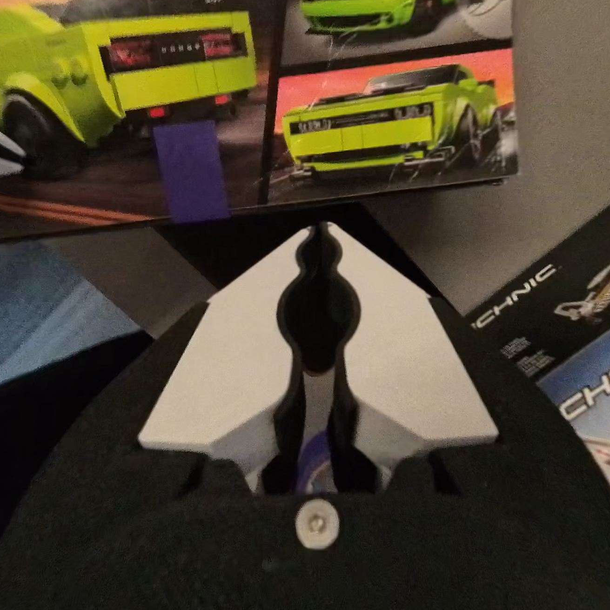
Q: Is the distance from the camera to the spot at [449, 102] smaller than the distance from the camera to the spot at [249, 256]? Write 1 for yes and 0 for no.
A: 1
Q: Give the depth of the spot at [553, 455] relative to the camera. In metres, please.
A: 0.063
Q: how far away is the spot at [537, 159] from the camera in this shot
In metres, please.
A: 0.229
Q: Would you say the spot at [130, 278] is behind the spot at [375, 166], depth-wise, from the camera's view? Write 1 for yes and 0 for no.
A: 1
